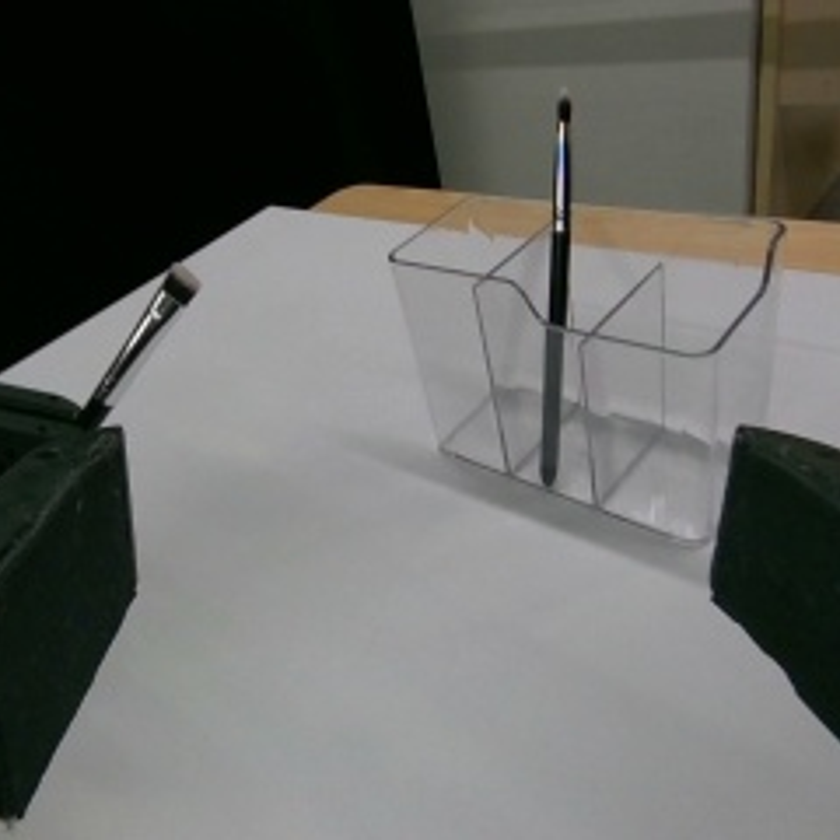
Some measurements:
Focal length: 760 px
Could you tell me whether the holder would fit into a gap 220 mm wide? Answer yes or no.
Yes

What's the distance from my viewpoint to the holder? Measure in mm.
286

